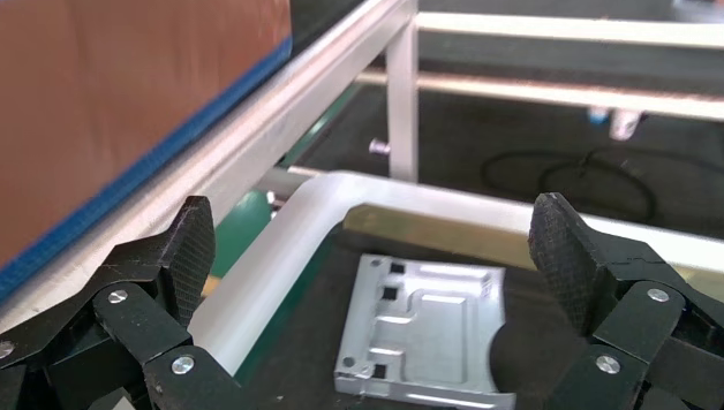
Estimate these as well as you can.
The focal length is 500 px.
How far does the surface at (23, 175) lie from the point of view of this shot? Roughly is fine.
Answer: approximately 14 cm
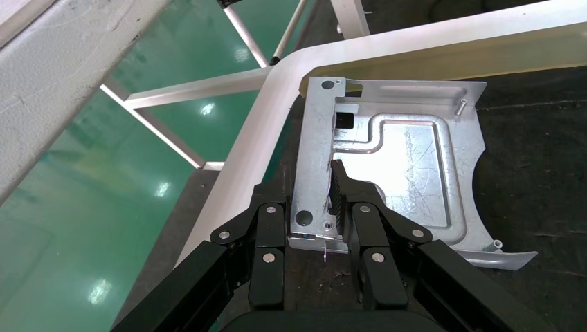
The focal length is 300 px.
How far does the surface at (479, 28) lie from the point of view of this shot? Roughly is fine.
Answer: approximately 27 cm
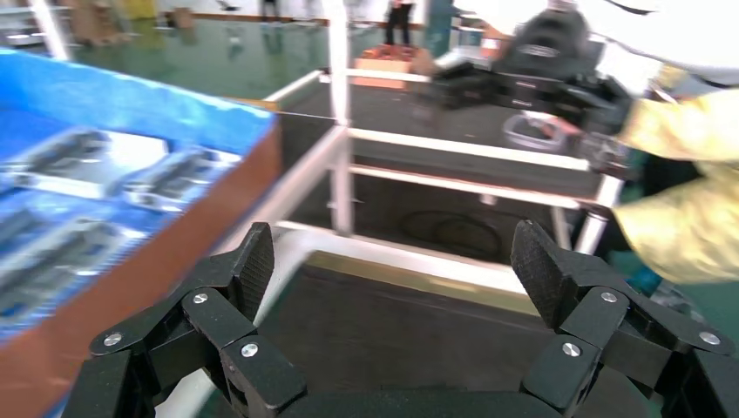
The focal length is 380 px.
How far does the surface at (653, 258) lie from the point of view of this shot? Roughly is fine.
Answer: approximately 122 cm
